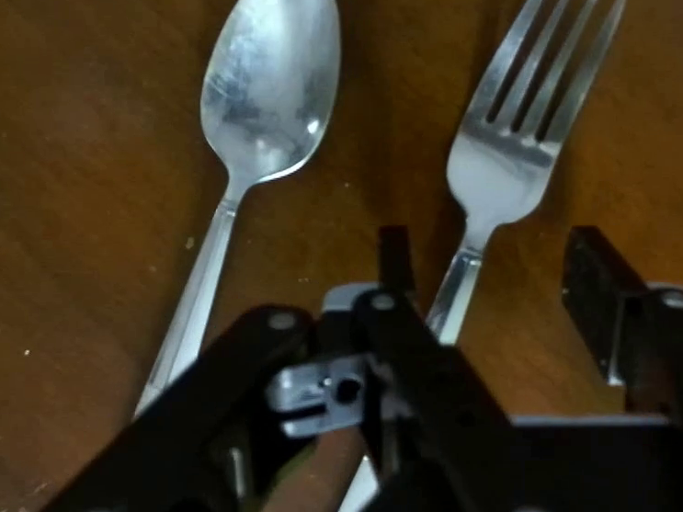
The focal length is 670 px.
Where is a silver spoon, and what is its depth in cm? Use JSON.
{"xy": [271, 79], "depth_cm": 16.8}
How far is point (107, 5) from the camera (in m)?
0.180
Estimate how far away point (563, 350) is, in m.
0.185
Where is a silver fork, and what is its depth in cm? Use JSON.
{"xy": [507, 143], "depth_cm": 17.7}
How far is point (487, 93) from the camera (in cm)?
17.9
